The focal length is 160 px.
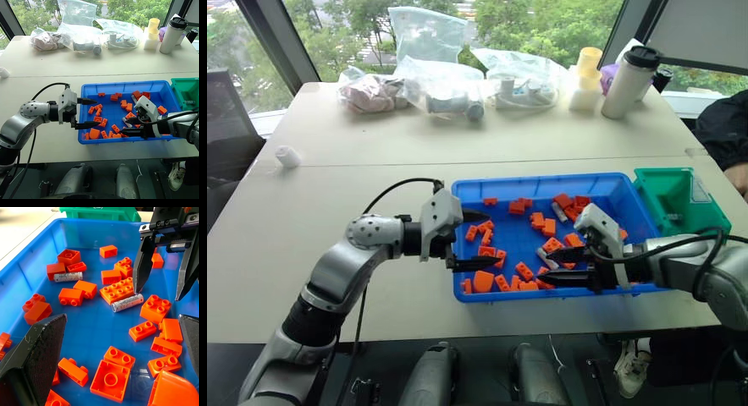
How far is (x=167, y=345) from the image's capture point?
17.2cm

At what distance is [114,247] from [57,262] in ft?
0.39

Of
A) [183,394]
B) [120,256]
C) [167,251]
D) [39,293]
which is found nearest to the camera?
[183,394]

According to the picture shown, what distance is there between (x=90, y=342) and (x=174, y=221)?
0.529 feet

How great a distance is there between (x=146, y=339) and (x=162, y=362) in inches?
1.55

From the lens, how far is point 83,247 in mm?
362

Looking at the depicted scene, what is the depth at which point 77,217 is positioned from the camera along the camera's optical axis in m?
0.34

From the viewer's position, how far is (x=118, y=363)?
0.537 feet

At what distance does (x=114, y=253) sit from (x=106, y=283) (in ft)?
0.33

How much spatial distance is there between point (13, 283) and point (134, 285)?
6.11 inches

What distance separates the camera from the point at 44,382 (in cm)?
6.8

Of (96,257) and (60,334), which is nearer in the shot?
(60,334)

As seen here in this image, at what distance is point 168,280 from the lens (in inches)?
10.10

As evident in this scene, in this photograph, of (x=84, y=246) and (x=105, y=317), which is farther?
(x=84, y=246)

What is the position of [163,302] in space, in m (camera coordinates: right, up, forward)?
(0.086, 0.006, 0.213)

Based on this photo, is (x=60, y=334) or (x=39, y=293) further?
(x=39, y=293)

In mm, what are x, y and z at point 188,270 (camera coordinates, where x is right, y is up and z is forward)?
(87, 35, 154)

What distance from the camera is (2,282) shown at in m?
0.19

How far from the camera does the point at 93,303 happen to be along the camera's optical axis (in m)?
0.24

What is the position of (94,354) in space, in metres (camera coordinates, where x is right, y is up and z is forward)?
(-0.006, -0.054, 0.184)

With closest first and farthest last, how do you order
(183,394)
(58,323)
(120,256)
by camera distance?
(58,323) → (183,394) → (120,256)

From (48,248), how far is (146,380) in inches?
10.39

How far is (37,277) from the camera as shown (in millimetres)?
264
